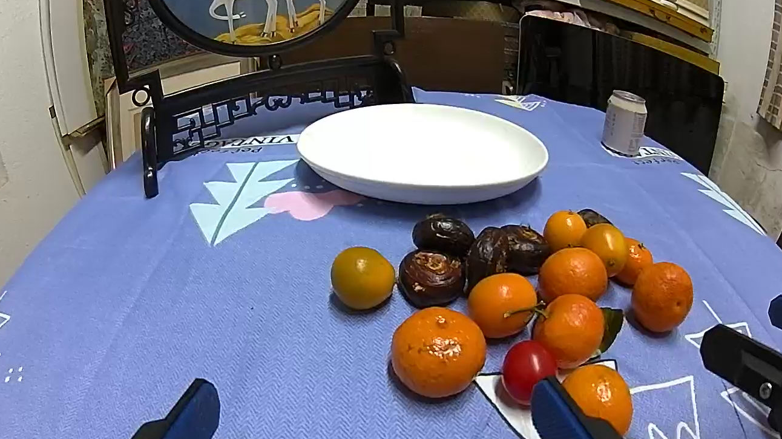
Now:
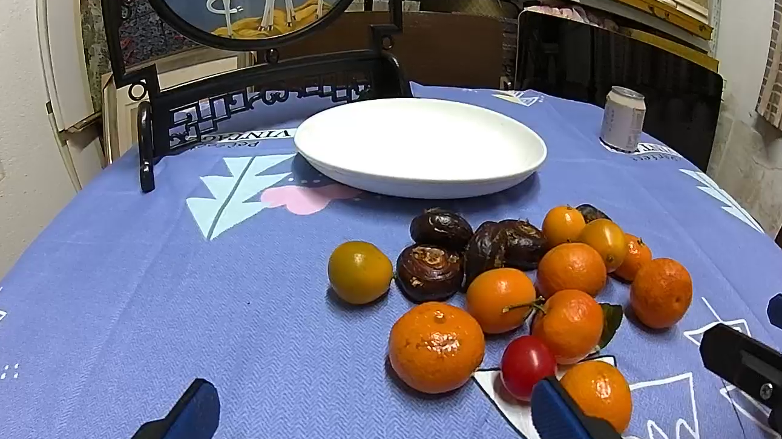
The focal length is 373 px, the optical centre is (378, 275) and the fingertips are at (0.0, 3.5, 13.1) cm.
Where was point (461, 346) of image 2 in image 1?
[463, 350]
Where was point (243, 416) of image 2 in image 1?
[246, 420]
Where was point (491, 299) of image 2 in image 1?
[493, 304]
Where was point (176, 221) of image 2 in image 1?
[180, 227]
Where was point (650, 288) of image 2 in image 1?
[651, 292]
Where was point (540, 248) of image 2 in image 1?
[541, 253]
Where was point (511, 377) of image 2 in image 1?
[512, 381]
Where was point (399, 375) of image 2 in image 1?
[402, 379]
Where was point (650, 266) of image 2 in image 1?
[651, 270]
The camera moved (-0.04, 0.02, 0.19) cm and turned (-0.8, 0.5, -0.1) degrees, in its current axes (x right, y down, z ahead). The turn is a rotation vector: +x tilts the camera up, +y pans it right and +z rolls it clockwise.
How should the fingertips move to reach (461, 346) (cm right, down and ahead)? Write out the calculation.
Match in image 1: (463, 350)
Lens distortion: small
Corrected for the turn = (463, 350) rotated by (0.8, -0.5, 0.1) degrees = (459, 345)
Parallax in x = 459 − 461 = -2 px, too small to triangulate
Estimated depth ≈ 15.8 cm
Right of the camera = (x − centre x) × depth ÷ focal length = (461 − 378) × 15.8 ÷ 373 = 3.5 cm
Down from the camera = (y − centre y) × depth ÷ focal length = (346 − 275) × 15.8 ÷ 373 = 3.0 cm
Offset = (right, down, depth) − fingertips = (3.5, 3.0, 15.8) − (0.0, 3.5, 13.1) = (3.5, -0.5, 2.7) cm
Between the fingers? no
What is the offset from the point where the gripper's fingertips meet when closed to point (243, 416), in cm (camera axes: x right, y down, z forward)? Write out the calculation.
Match in image 1: (246, 420)
Lens distortion: too large to triangulate
Estimated depth ≈ 16.2 cm
Right of the camera ≈ -6.6 cm
Down from the camera ≈ 6.8 cm
Offset = (right, down, depth) − fingertips = (-6.6, 6.8, 16.2) − (0.0, 3.5, 13.1) = (-6.6, 3.3, 3.1) cm
Between the fingers? no
